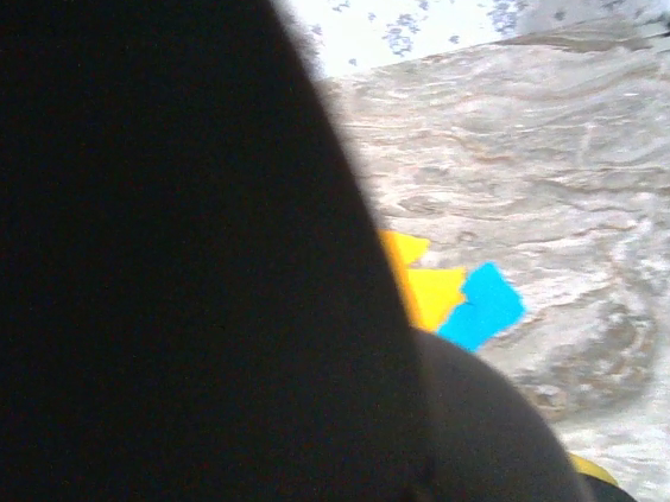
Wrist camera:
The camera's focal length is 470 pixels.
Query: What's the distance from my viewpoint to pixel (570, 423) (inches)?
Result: I'd say 11 in.
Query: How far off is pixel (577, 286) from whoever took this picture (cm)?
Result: Around 33 cm.
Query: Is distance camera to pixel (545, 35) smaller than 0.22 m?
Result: no
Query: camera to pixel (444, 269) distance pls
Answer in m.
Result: Maybe 0.36 m.
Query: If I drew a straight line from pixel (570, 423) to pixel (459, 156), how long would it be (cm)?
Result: 25 cm
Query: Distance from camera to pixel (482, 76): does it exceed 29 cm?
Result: yes
